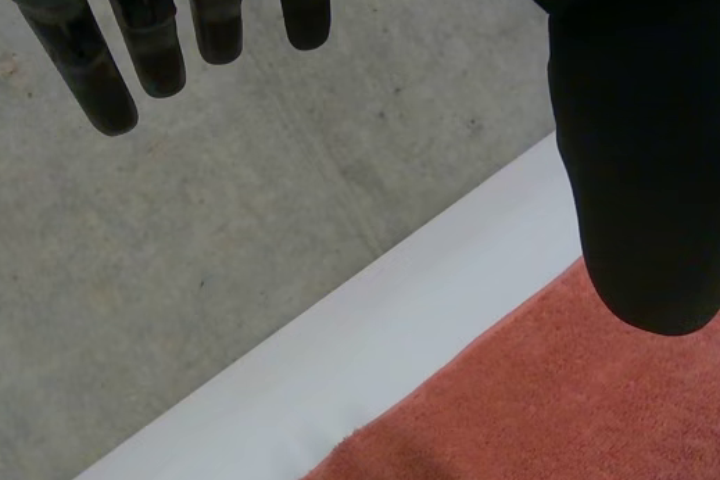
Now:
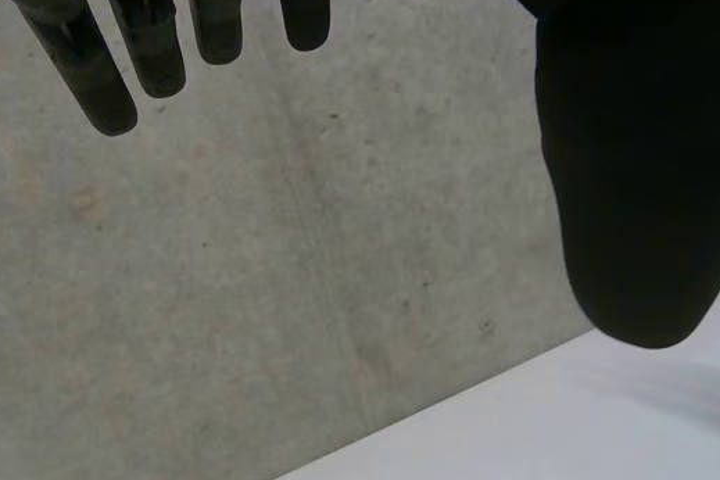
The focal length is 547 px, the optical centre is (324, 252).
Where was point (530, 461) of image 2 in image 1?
[543, 207]
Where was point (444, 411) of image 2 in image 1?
[448, 214]
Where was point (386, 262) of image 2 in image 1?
[349, 74]
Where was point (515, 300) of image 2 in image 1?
[498, 89]
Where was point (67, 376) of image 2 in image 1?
[42, 257]
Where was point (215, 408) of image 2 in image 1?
[208, 261]
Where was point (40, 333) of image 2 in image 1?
[0, 218]
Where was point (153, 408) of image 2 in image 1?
[142, 273]
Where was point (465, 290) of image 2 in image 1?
[442, 88]
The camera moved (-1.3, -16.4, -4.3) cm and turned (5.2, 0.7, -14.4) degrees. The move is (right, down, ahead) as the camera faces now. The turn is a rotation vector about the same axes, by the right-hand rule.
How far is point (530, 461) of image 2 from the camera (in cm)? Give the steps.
Match in image 1: (543, 207)
Lens distortion: small
Without the rotation = (543, 207) rotated by (-5.2, -0.7, 14.4) degrees = (534, 311)
Shift in y = 311 - 461 = -150 px
Pixels from centre = 311 - 252 = 59 px
Depth = (focal length · move down - pixels from centre · move ahead) / shift = (547 · (-16.4) - 59 · (-4.3)) / (-150) = (-8970.8 - (-253.7)) / (-150) = -8717.1 / (-150) = 58.1 cm
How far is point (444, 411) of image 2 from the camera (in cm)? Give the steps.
Match in image 1: (448, 214)
Lens distortion: small
Without the rotation = (448, 214) rotated by (-5.2, -0.7, 14.4) degrees = (440, 294)
Shift in y = 294 - 411 = -117 px
Pixels from centre = 294 - 252 = 42 px
Depth = (focal length · move down - pixels from centre · move ahead) / shift = (547 · (-16.4) - 42 · (-4.3)) / (-117) = (-8970.8 - (-180.6)) / (-117) = -8790.2 / (-117) = 75.1 cm
